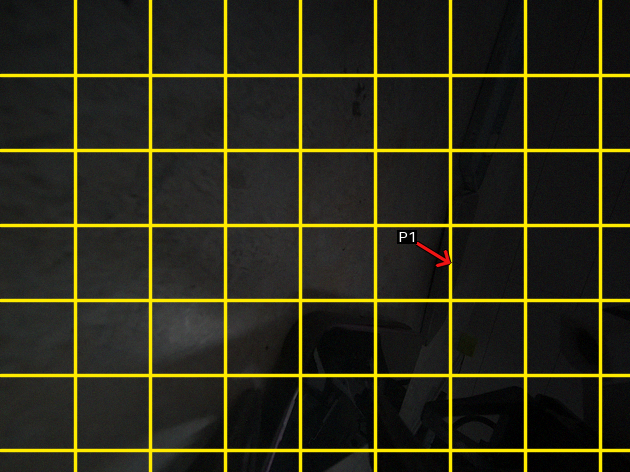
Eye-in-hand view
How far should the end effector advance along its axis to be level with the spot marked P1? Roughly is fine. 156 mm
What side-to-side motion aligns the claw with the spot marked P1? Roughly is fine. 130 mm right
